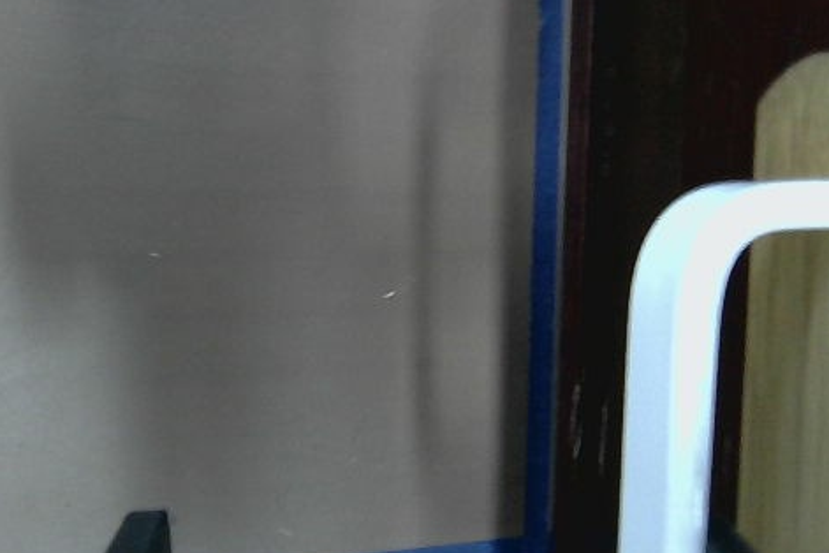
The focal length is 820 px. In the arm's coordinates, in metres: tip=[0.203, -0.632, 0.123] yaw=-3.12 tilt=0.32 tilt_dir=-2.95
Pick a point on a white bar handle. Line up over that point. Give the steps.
White bar handle: at (692, 249)
Where the gripper would land: (270, 327)
Offset right in the picture ≈ 0.040 m
Offset up in the picture ≈ 0.043 m
Picture right, in the arm's axes = (cos(yaw), sin(yaw)) = (cos(-3.12), sin(-3.12)) = (-1.000, -0.022)
Picture up, in the arm's axes = (-sin(yaw), cos(yaw)) = (0.022, -1.000)
Move = offset right × picture right + offset up × picture up = 0.040 × (-1.000, -0.022) + 0.043 × (0.022, -1.000) = (-0.039, -0.044) m
New position = tip + move = (0.203, -0.632) + (-0.039, -0.044) = (0.164, -0.676) m
Length of the move = √((-0.039)² + (-0.044)²) = 0.059 m
Already lined up (within 0.02 m)? 0.059 ≥ 0.02, so no
